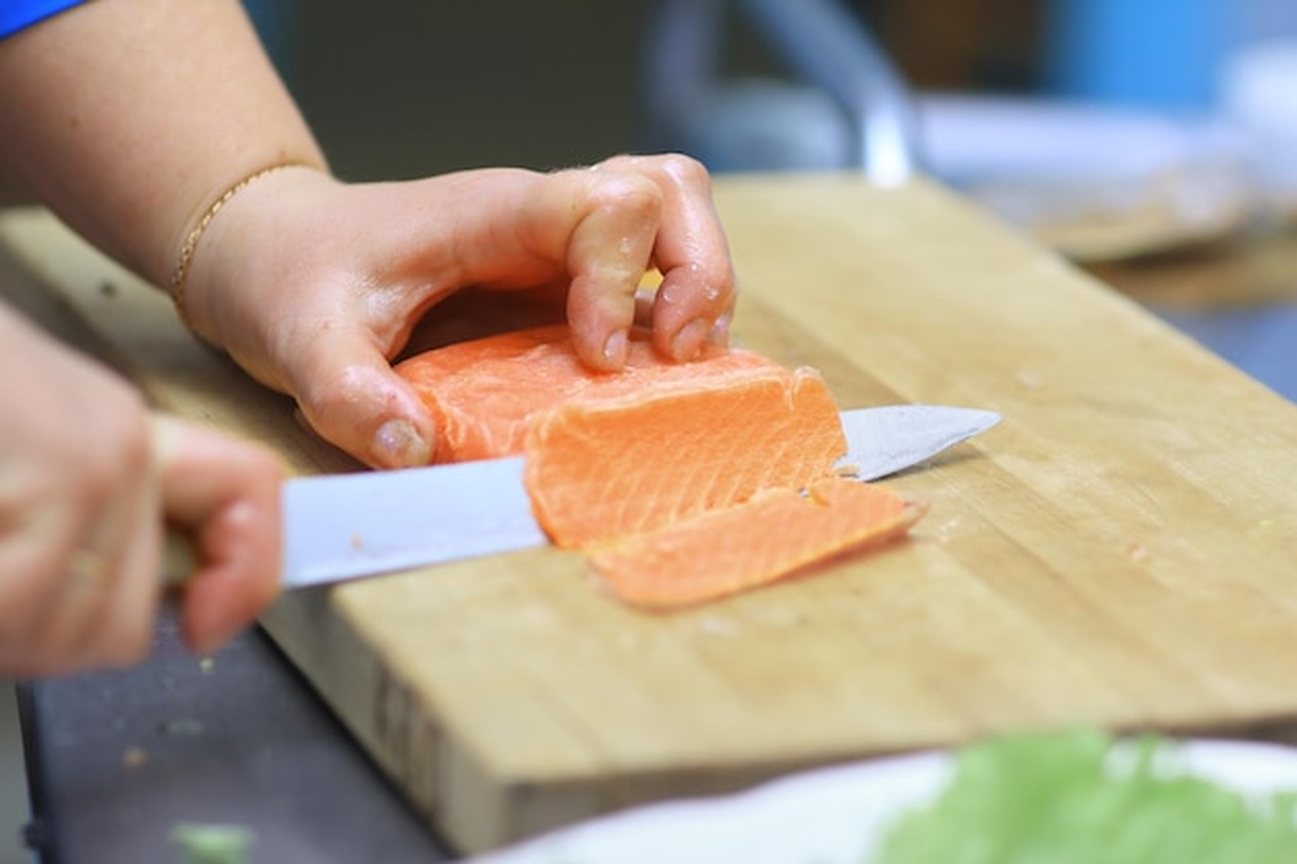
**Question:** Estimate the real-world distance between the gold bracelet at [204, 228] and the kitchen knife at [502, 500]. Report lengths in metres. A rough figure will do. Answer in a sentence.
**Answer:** I'd say 0.18 metres.

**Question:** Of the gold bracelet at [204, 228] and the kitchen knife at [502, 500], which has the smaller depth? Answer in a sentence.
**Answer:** Pretty sure it's the kitchen knife.

